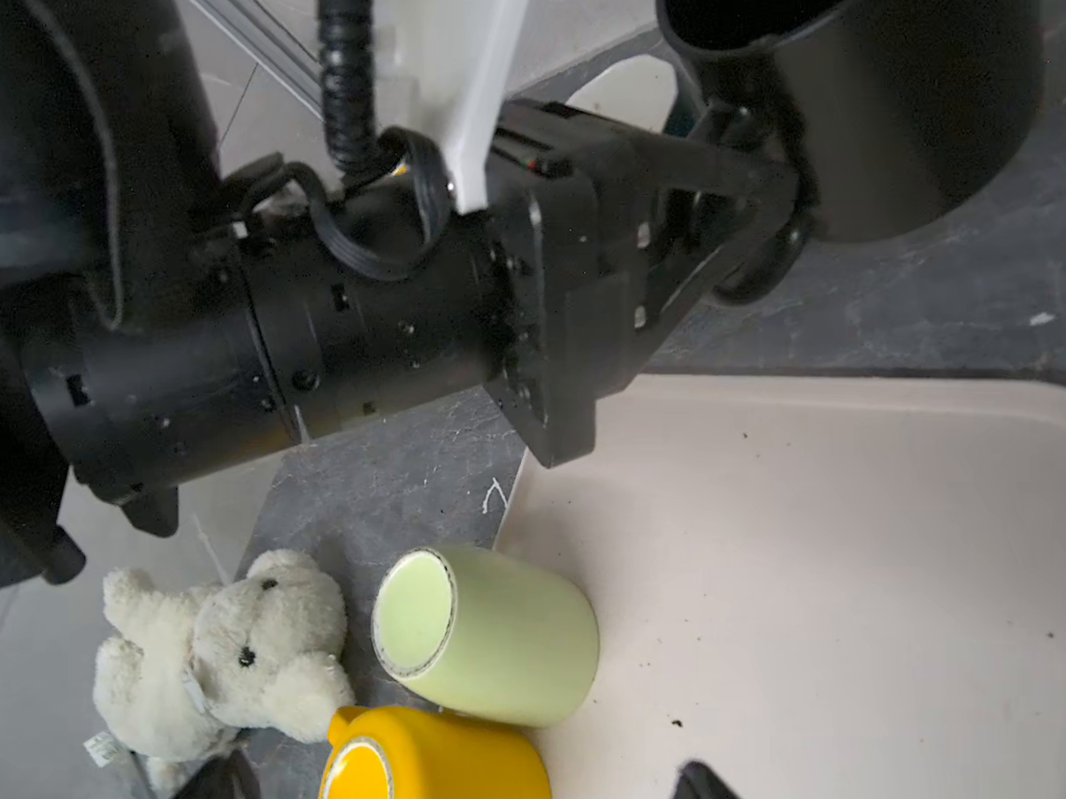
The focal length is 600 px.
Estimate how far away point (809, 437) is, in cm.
28.3
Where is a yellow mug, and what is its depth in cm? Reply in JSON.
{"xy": [436, 790], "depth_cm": 26.2}
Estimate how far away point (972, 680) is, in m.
0.21
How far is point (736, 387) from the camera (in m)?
0.31
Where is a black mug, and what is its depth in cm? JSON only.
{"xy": [849, 32], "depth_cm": 13.8}
